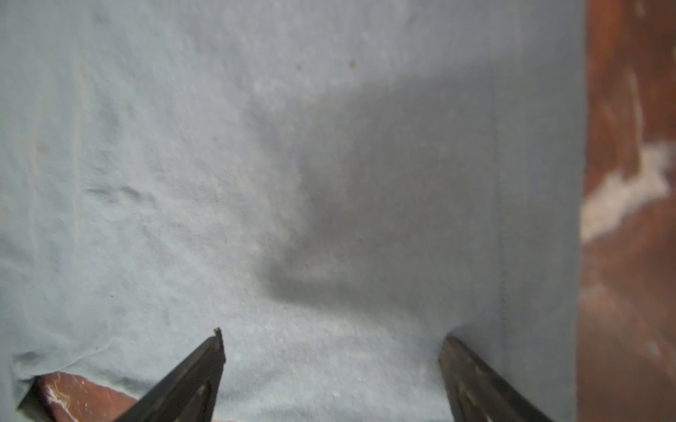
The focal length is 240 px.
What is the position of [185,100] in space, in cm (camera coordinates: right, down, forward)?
(-6.3, -4.6, 10.4)

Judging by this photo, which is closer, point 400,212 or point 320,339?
point 400,212

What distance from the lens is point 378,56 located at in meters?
0.08

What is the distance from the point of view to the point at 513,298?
8.3cm

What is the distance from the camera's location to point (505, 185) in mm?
76

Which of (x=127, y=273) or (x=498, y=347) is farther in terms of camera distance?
(x=127, y=273)

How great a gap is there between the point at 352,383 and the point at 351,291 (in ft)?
0.15

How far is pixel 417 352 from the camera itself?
9.8 cm

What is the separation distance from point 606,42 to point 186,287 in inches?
7.29

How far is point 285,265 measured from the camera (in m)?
0.11

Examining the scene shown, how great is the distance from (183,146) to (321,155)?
6.7 cm

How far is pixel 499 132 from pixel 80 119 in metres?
0.19

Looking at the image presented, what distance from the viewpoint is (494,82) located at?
0.07m

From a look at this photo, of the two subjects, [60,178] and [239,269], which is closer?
[239,269]

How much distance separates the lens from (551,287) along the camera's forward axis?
7.8 cm

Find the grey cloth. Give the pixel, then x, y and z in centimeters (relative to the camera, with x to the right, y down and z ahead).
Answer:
(183, 146), at (-6.7, -2.8, 11.0)

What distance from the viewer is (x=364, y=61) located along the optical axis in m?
0.08

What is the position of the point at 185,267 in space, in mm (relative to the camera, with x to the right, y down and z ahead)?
(-77, 27, 127)
